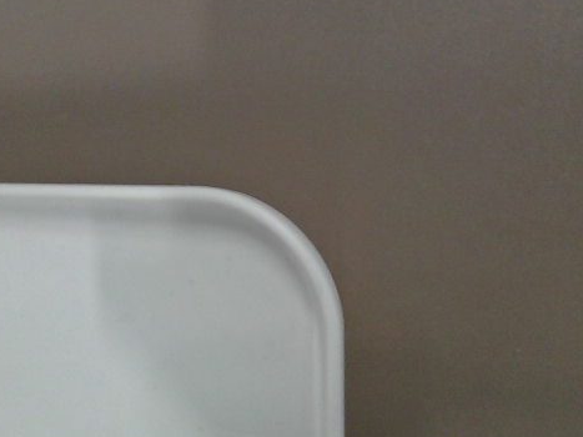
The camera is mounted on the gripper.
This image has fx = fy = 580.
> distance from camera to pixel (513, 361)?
roughly 0.186 m
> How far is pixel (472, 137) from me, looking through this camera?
roughly 0.184 m
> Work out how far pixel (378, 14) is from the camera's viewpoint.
roughly 0.189 m
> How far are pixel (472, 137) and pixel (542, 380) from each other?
roughly 0.081 m
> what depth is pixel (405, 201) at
roughly 0.191 m
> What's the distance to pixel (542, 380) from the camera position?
roughly 0.184 m
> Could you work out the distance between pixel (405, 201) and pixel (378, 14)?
roughly 0.061 m
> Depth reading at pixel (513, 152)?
roughly 0.180 m
